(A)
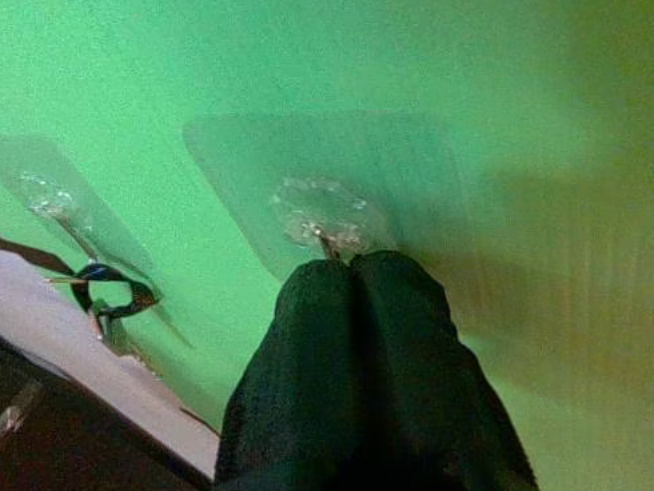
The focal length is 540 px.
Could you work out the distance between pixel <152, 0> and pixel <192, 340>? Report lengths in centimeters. 15.8 cm
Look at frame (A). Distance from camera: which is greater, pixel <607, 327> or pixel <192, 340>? pixel <192, 340>
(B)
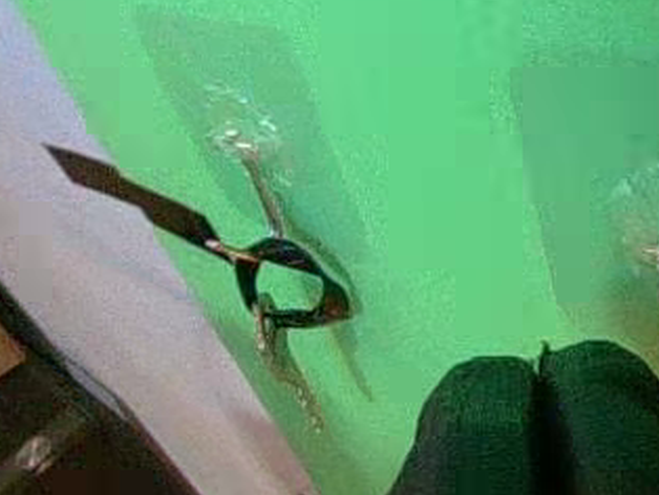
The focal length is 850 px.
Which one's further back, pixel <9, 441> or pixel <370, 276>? pixel <9, 441>
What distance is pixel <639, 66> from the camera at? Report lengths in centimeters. 8.9 cm
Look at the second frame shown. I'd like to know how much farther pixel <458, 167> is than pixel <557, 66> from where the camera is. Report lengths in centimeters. 2.8 cm
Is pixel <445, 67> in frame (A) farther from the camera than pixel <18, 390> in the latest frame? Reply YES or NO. NO
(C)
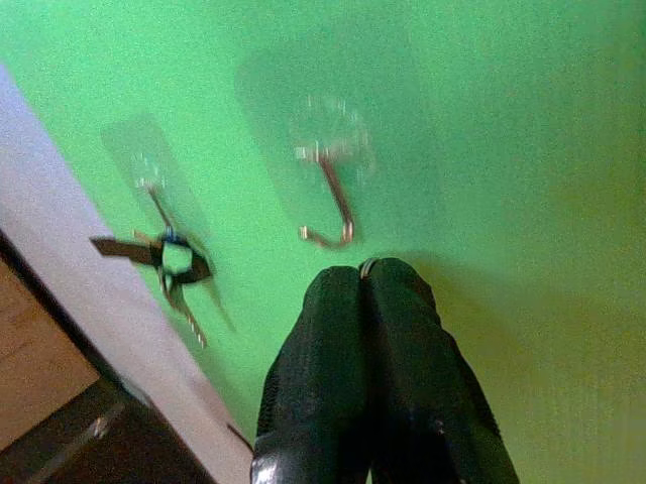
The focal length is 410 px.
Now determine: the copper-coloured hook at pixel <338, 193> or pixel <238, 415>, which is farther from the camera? pixel <238, 415>
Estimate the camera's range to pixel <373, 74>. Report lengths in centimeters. 7.9 cm
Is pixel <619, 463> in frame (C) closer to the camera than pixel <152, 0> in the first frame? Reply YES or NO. NO
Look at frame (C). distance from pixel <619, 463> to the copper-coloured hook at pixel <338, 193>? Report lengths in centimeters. 9.2 cm
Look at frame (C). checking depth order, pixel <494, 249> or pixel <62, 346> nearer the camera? pixel <494, 249>
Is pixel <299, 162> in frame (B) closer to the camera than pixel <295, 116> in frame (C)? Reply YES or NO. NO
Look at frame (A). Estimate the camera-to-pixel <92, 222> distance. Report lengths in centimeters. 16.1 cm
